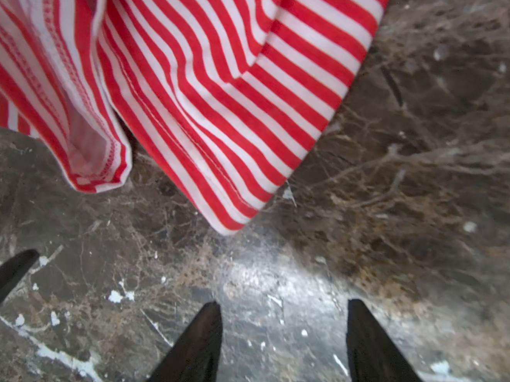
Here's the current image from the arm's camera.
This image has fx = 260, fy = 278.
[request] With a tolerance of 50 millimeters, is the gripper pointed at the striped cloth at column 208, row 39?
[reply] no
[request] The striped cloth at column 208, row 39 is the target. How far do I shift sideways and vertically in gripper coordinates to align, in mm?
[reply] left by 30 millimeters, up by 83 millimeters
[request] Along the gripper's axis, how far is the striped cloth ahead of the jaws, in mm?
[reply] 55 millimeters
